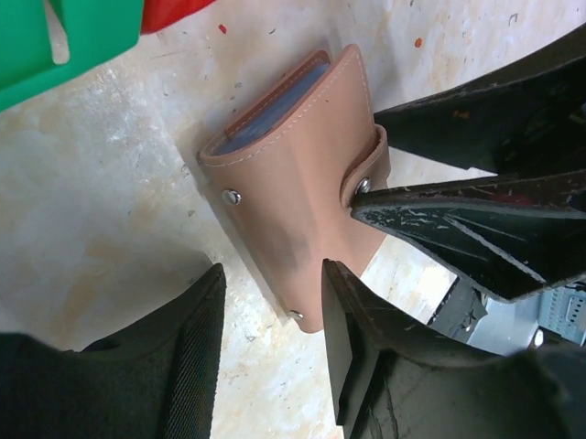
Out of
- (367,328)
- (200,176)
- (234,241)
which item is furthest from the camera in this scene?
(234,241)

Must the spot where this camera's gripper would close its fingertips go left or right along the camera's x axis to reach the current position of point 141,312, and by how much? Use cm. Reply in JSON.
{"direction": "left", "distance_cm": 4.5}

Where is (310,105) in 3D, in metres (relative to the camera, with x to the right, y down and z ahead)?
(0.006, -0.038, 0.132)

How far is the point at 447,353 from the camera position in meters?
0.074

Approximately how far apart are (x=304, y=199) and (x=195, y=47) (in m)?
0.062

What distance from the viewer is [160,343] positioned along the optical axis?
0.243ft

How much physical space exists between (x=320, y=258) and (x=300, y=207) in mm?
31

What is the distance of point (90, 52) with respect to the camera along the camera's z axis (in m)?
0.067

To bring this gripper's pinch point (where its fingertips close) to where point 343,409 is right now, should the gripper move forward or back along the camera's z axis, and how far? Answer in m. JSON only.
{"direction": "back", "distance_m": 0.051}

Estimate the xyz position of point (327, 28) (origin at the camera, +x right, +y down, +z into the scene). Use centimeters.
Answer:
(1.4, -7.8, 16.1)

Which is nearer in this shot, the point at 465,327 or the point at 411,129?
the point at 411,129

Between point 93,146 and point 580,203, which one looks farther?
point 580,203

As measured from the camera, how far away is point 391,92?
209 mm

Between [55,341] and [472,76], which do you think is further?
[472,76]

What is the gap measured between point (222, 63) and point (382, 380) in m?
0.107

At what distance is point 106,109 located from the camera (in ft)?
0.344

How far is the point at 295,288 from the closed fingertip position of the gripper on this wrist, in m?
0.020

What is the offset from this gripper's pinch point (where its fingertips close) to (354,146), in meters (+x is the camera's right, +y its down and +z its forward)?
(0.030, -0.049, 0.012)

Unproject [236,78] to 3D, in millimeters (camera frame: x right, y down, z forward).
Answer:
(-19, -48, 134)

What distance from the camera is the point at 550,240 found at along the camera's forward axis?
0.511ft

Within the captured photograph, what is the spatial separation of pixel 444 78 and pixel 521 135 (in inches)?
3.38

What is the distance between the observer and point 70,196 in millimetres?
104

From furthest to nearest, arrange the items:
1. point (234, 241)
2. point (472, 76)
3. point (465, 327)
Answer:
point (465, 327), point (472, 76), point (234, 241)

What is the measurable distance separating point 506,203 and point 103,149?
5.13 inches

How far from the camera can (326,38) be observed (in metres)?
0.162

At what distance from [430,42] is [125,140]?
0.187 m

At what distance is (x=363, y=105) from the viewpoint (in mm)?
159
